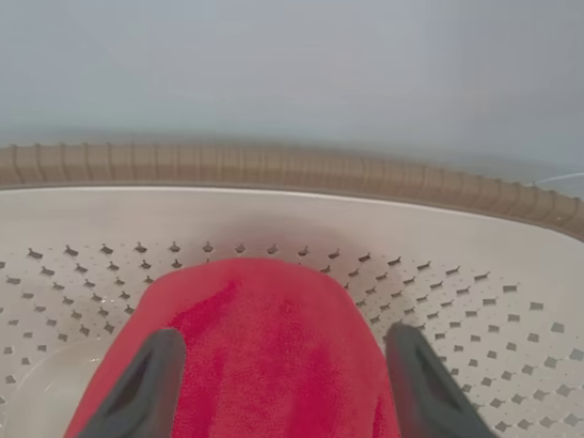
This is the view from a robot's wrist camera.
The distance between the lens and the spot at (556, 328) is 21 centimetres.
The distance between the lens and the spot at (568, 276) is 20 centimetres.
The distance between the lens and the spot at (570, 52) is 16 centimetres.
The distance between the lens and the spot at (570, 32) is 15 centimetres.
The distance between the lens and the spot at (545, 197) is 19 centimetres.
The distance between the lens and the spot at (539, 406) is 21 centimetres.
